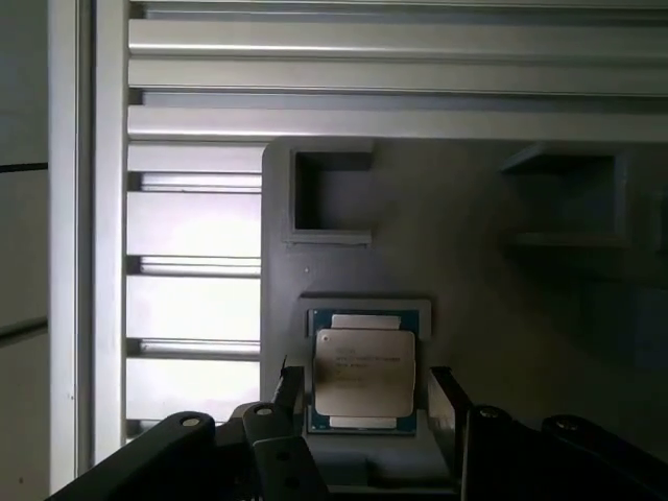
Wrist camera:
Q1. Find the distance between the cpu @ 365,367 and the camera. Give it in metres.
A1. Estimated at 0.174 metres.

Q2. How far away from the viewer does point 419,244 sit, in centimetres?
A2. Close to 18.6 centimetres.

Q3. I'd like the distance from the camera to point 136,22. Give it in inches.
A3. Close to 7.5 inches.

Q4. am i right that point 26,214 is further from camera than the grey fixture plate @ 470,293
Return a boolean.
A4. True

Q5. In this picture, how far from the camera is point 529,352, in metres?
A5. Approximately 0.187 metres.

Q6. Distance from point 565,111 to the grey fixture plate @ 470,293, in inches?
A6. It's about 3.8 inches.

